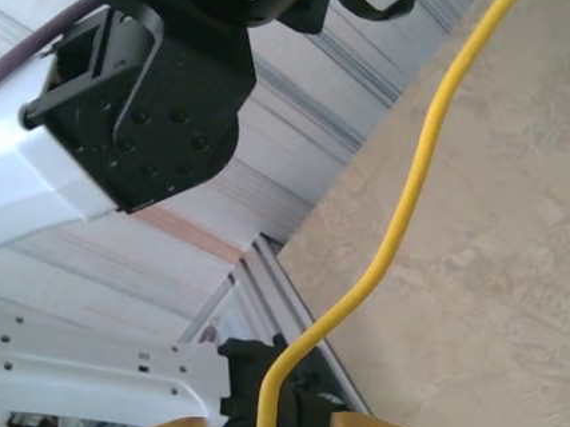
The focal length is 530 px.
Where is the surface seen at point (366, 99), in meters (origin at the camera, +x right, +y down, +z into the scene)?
(0.106, -0.148, 0.701)

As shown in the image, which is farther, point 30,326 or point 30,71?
point 30,326

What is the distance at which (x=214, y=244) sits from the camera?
0.73m

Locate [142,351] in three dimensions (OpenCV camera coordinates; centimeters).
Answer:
(-10.2, 9.9, 36.7)

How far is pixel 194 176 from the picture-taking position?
209 millimetres

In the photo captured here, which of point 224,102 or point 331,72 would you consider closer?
point 224,102

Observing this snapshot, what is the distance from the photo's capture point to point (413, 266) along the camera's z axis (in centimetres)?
50.7

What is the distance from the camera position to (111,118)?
7.56 inches

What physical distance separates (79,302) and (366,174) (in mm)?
417

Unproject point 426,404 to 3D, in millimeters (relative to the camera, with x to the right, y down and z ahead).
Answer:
(117, 159, 429)

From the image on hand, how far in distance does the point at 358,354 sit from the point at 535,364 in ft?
0.57

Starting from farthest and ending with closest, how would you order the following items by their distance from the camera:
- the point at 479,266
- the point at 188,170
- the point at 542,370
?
1. the point at 479,266
2. the point at 542,370
3. the point at 188,170

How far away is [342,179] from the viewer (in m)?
0.65

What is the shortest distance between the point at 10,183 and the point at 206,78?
3.69 inches

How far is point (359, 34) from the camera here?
65.8cm

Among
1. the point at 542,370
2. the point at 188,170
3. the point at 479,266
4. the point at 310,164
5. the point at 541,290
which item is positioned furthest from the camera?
the point at 310,164

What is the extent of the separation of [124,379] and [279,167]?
1.355 feet

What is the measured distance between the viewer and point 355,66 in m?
0.68

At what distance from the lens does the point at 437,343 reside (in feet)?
1.47

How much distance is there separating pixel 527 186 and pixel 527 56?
0.14 meters

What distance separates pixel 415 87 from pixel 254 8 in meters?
0.48

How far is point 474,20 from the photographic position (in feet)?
1.97

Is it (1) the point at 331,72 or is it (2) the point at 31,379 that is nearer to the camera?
(2) the point at 31,379
